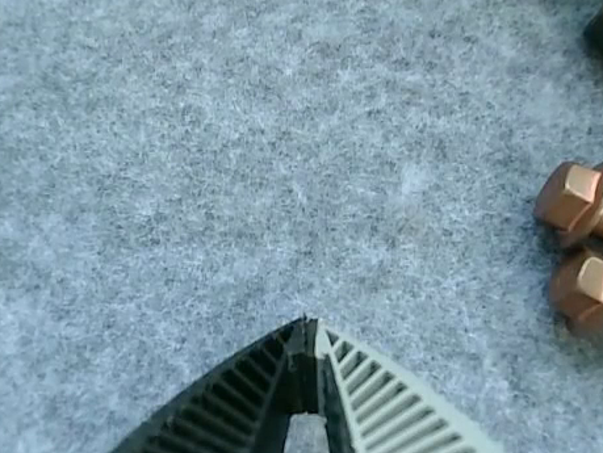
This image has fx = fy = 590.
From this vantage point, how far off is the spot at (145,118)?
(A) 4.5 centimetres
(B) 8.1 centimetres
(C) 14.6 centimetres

C

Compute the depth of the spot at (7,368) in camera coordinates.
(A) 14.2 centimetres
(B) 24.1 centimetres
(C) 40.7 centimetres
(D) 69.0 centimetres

A

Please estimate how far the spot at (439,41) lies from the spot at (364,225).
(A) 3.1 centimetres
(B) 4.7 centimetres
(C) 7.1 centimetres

B

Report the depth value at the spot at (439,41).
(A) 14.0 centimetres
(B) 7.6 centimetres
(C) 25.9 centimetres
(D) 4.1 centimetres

A

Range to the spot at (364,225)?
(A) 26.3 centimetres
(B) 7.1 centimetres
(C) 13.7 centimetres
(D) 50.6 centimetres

C

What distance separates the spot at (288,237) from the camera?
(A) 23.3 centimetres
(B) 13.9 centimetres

B

